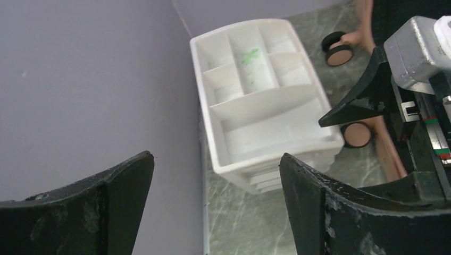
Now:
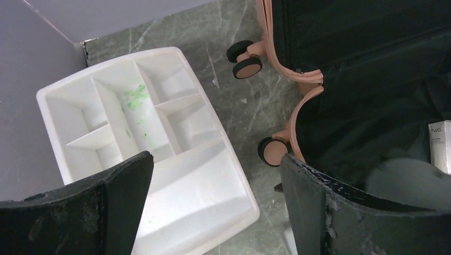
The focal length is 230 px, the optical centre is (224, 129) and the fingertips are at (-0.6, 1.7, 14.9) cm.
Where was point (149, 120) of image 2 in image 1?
[257, 73]
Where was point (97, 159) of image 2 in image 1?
[214, 96]
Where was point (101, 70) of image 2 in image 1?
[234, 28]
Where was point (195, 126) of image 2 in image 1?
[293, 80]
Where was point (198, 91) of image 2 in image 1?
[299, 51]
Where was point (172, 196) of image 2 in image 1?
[265, 128]
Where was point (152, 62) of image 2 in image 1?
[268, 29]
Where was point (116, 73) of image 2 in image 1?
[241, 34]
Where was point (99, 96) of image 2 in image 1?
[229, 45]
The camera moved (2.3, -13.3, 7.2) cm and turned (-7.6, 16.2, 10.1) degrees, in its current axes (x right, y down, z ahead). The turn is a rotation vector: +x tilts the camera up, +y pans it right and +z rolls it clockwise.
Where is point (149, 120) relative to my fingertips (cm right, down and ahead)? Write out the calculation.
In image 1: (257, 73)
Lens distortion: small
Without the rotation = (257, 73) rotated by (7.6, -16.2, -10.1) degrees = (178, 40)
Shift in y = 40 - 120 = -80 px
Pixels from centre = 40 - 129 = -89 px
Depth = (focal length * move down - pixels from centre * move ahead) / shift = (230 * (-13.3) - (-89) * 7.2) / (-80) = (-3059 - (-640.8)) / (-80) = -2418.2 / (-80) = 30.2 cm
Right of the camera ~ -10.0 cm
Down from the camera ~ -1.1 cm
Offset = (right, down, depth) - fingertips = (-10.0, -1.1, 30.2) - (-0.6, 1.7, 14.9) = (-9.4, -2.8, 15.3) cm
Between the fingers? no
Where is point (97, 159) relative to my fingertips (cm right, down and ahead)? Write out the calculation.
In image 1: (214, 96)
Lens distortion: small
Without the rotation = (214, 96) rotated by (7.6, -16.2, -10.1) degrees = (136, 70)
Shift in y = 70 - 159 = -89 px
Pixels from centre = 70 - 129 = -59 px
Depth = (focal length * move down - pixels from centre * move ahead) / shift = (230 * (-13.3) - (-59) * 7.2) / (-89) = (-3059 - (-424.8)) / (-89) = -2634.2 / (-89) = 29.6 cm
Right of the camera ~ -16.5 cm
Down from the camera ~ 3.9 cm
Offset = (right, down, depth) - fingertips = (-16.5, 3.9, 29.6) - (-0.6, 1.7, 14.9) = (-15.9, 2.2, 14.7) cm
Between the fingers? no
